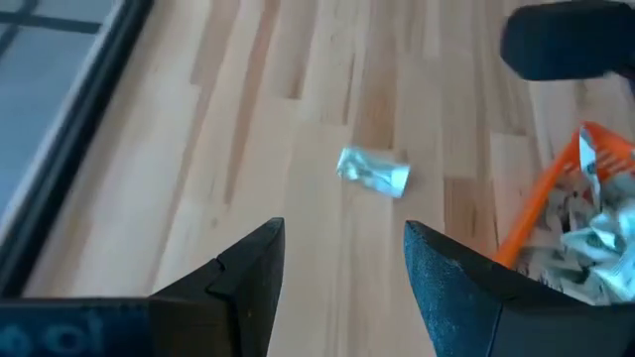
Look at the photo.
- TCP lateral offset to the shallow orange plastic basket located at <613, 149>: 209 mm right
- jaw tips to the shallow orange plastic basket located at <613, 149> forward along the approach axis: 136 mm
